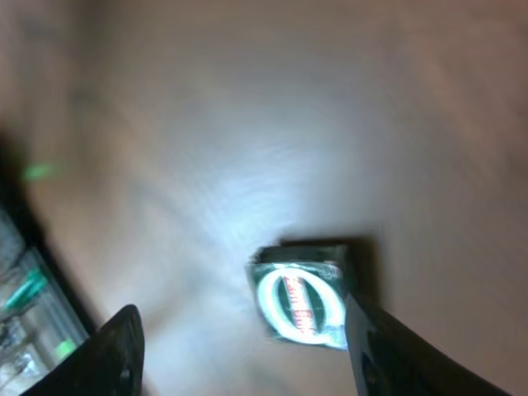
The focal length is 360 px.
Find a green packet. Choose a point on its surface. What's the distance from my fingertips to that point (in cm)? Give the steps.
Where the fingertips would meet: pixel (232, 327), depth ≈ 9.5 cm
Green packet: pixel (294, 271), depth ≈ 23.5 cm
Ahead = object depth − fingertip depth = 23.5 − 9.5 = 14.0 cm
Right of the fingertips ≈ 4.0 cm
Down from the fingertips ≈ 1.4 cm
Straight-line distance = √(ahead² + right² + down²) = √(14.0² + 4.0² + 1.4²) = 14.6 cm
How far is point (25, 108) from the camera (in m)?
0.391
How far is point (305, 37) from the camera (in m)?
0.221
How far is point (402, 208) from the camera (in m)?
0.212
